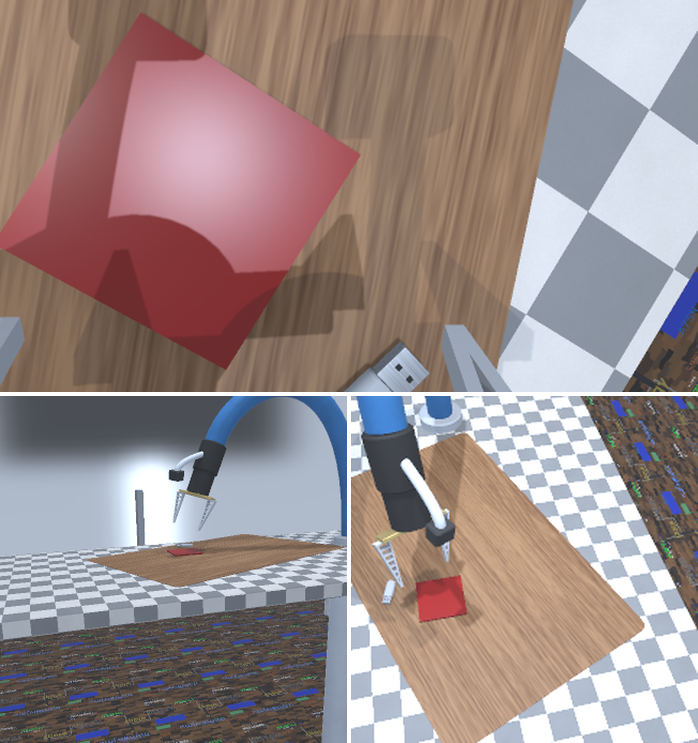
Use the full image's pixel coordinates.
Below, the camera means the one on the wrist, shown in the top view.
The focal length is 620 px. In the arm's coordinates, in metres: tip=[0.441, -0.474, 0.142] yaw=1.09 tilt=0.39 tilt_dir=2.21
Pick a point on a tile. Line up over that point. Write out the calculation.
Tile: at (179, 195)
Spot straight below the gripper: (214, 251)
Offset right in the picture ≈ -0.010 m
Offset up in the picture ≈ 0.016 m
Picture right, in the arm's axes = (cos(yaw), sin(yaw)) = (cos(1.09), sin(1.09)) = (0.462, 0.887)
Picture up, in the arm's axes = (-sin(yaw), cos(yaw)) = (-0.887, 0.462)
Move = offset right · picture right + offset up · picture up = -0.010 · (0.462, 0.887) + 0.016 · (-0.887, 0.462) = (-0.019, -0.001) m
Target = tip + move = (0.441, -0.474) + (-0.019, -0.001) = (0.422, -0.475) m
Distance to move = √((-0.019)² + (-0.001)²) = 0.019 m
Already lined up (within 0.02 m)? 0.019 < 0.02, so yes
